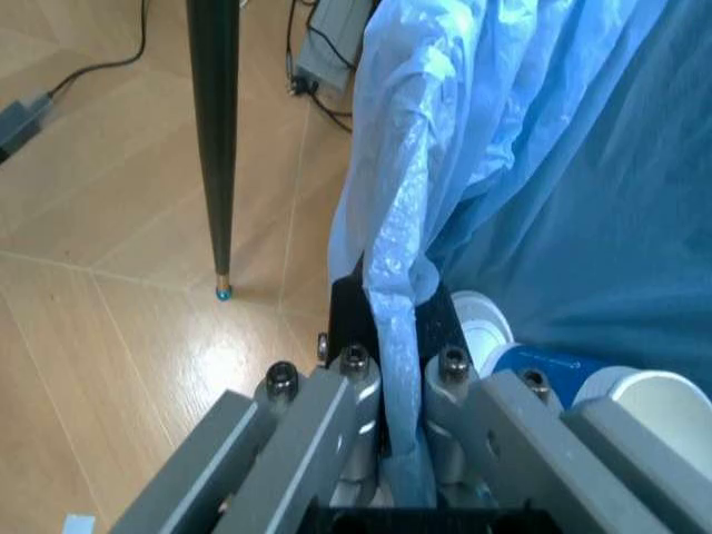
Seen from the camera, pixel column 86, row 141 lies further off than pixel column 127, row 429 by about 12.4cm.
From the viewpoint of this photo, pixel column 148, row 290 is 76.0cm away.
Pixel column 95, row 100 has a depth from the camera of 84.2cm.
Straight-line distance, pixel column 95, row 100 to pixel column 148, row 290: 38.2cm.
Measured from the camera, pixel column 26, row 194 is 76.2cm away.
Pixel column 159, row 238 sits 79.1cm from the camera.
